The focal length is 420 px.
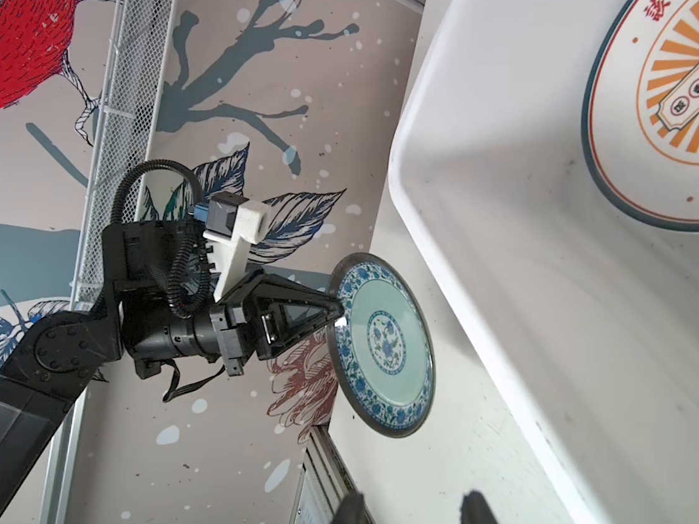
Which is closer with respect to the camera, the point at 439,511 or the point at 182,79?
the point at 439,511

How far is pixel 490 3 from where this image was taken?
263mm

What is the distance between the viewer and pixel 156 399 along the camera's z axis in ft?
2.306

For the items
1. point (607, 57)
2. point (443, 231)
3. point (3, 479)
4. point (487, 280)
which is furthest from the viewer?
point (3, 479)

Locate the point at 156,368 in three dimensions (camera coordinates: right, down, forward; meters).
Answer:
(-0.187, 0.100, 0.452)

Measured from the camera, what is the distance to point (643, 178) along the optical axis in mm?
248

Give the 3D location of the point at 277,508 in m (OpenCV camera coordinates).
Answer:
(-0.128, 0.435, 0.814)

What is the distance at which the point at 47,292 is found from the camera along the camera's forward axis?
63.3 centimetres

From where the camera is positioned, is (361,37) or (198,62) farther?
(361,37)

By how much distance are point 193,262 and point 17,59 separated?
1.193ft

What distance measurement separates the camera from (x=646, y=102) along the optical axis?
25.8 centimetres

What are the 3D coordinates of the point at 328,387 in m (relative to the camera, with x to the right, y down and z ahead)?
(-0.032, 0.219, 0.795)

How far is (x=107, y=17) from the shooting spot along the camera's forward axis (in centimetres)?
58.3

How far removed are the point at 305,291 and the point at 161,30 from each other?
375 mm

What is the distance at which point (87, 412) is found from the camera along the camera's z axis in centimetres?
67.5

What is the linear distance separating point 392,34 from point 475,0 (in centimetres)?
47.3

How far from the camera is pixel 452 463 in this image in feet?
1.366

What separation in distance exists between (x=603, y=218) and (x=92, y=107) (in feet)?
2.025

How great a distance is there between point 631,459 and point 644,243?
16.8cm

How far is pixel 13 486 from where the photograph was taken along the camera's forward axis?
400 mm

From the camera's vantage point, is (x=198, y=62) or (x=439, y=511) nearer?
(x=439, y=511)

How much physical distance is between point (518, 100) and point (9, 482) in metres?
0.507

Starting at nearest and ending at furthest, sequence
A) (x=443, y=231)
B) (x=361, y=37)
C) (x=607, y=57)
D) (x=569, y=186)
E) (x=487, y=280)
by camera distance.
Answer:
(x=487, y=280) < (x=443, y=231) < (x=607, y=57) < (x=569, y=186) < (x=361, y=37)
